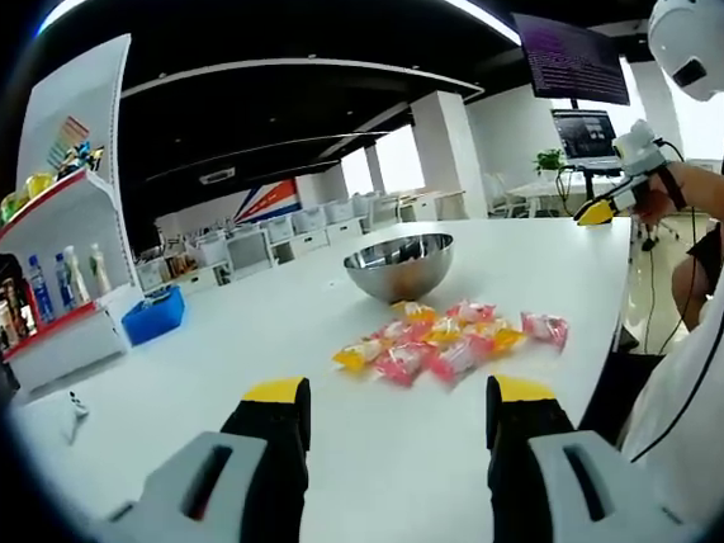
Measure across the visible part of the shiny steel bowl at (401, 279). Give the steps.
Physical size ≈ 16.2 cm
Edges: (350, 277), (450, 262)
Apparent size = sqrt((450 - 350)^2 + (277 - 262)^2) = 101 px
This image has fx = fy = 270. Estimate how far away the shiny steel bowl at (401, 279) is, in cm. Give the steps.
Distance from the camera = focal length * physical size / apparent size = 270 * 16.2 / 101 = 43.3 cm
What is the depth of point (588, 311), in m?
0.278
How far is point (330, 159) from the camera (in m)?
5.863
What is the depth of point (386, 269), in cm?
38.4
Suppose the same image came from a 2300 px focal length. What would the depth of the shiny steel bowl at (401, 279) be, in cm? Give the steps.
Distance from the camera = focal length * physical size / apparent size = 2300 * 16.2 / 101 = 368.9 cm
